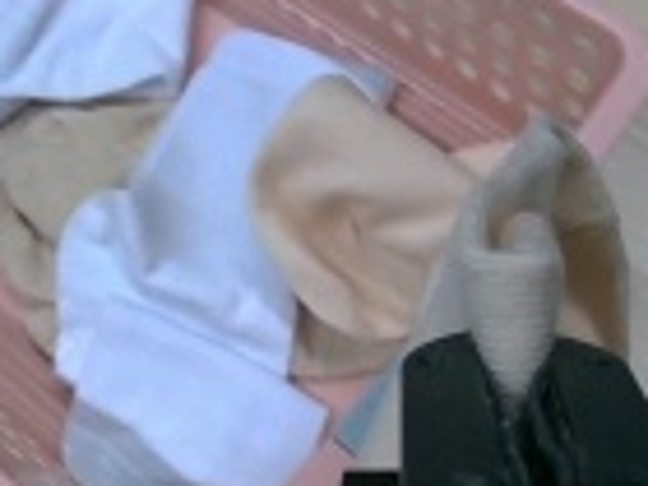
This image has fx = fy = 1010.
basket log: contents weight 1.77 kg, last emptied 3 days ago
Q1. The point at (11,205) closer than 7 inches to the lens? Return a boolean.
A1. false

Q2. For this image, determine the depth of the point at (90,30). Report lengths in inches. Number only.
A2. 15.7

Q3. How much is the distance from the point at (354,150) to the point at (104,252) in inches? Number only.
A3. 3.8

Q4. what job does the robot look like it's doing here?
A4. Picking up or sorting laundry

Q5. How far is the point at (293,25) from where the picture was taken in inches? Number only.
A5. 15.8

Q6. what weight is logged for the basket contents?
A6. 1.77 kg

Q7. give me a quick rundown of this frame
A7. A dark gripper at the lower right is pinching a greyish-beige piece of fabric. Behind it is a pink perforated basket with white and beige fabric items lying in it, probably socks. The image is fairly blurry.

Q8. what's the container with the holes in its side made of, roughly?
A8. Looks like plastic

